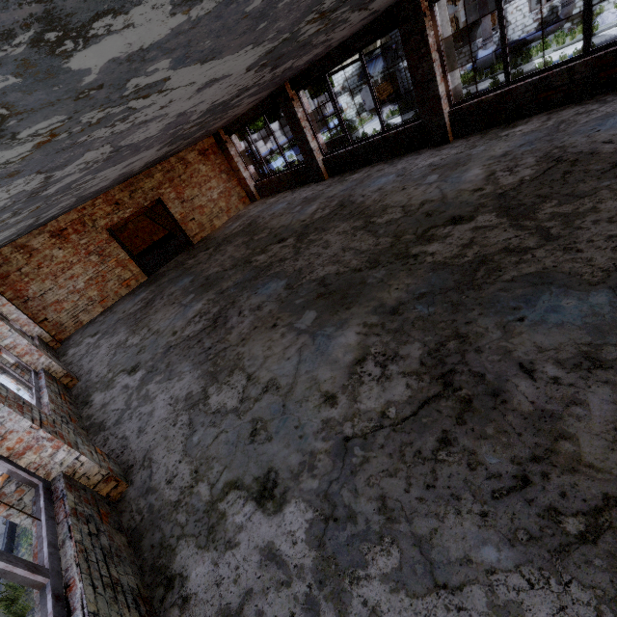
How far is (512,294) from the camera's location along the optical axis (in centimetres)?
315

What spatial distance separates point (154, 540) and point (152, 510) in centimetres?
33

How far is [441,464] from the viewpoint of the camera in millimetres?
2230

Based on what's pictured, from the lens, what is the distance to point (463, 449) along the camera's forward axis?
2.24 meters

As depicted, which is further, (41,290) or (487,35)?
(487,35)

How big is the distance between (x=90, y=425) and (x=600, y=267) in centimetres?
707

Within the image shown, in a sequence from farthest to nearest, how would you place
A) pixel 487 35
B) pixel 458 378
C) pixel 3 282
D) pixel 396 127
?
pixel 487 35 > pixel 3 282 > pixel 396 127 > pixel 458 378

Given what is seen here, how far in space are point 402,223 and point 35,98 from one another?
197 inches

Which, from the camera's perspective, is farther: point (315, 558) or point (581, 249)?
point (581, 249)

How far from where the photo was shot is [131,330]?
798 centimetres

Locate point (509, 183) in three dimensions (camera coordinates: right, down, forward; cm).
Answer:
(322, -200, 495)

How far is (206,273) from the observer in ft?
29.2

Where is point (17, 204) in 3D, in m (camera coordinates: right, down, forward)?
(-4.63, -1.65, 4.91)

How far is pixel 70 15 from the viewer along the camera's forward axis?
1507 mm

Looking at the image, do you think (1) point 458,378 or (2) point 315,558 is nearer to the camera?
(2) point 315,558

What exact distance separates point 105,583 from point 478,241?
5.04 metres

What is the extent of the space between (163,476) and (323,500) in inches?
79.1

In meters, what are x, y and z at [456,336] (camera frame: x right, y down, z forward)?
(1.47, 0.28, 3.05)

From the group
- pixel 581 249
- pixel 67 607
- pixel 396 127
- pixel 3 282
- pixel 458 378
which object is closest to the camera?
pixel 67 607

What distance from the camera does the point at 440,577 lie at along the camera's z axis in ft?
5.82

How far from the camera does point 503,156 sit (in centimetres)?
584

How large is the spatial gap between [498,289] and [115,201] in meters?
12.7

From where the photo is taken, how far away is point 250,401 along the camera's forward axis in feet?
12.2
